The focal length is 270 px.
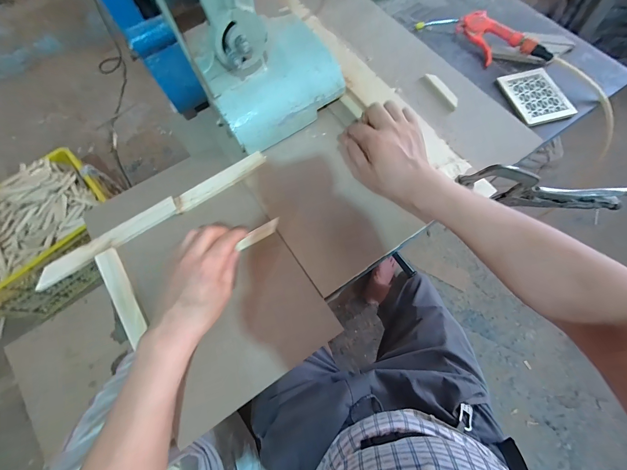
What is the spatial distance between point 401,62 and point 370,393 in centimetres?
63.5

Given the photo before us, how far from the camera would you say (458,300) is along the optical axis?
118.5 cm

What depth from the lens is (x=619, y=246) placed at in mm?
1234

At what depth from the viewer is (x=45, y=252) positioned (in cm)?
103.7

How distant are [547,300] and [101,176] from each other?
63.38 inches

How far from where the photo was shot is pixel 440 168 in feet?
1.431

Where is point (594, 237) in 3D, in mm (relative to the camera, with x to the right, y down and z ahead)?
(1319, 10, 1280)

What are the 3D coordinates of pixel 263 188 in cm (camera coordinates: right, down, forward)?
(-8.4, -7.7, 45.4)

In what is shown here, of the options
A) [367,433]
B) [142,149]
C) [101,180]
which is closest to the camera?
[367,433]

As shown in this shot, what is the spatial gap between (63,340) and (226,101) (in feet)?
2.904

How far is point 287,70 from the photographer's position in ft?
1.423

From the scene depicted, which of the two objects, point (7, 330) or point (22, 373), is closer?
point (22, 373)

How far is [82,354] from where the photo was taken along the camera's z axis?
83.8 cm

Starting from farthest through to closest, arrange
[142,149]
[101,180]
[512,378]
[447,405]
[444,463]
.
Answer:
[142,149], [101,180], [512,378], [447,405], [444,463]

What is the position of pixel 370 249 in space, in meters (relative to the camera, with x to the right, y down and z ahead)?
(0.089, 0.023, 0.425)

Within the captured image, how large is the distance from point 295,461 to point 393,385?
204 millimetres

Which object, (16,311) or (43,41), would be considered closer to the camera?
(16,311)

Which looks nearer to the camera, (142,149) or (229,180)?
(229,180)

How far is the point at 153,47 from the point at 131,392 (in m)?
0.425

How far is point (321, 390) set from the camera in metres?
0.480

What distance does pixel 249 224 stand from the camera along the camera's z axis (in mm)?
428

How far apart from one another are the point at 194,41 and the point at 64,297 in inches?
53.67

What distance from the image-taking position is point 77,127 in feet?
5.080
